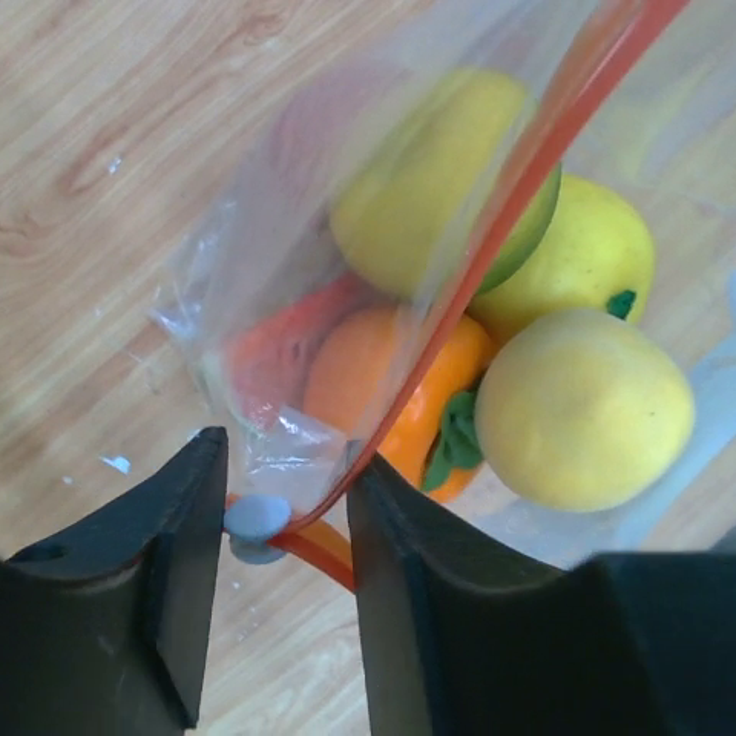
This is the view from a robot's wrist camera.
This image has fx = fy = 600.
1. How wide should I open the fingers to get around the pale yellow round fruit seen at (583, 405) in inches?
2.4 in, roughly.
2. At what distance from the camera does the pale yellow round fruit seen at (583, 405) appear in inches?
Somewhere near 6.7 in.
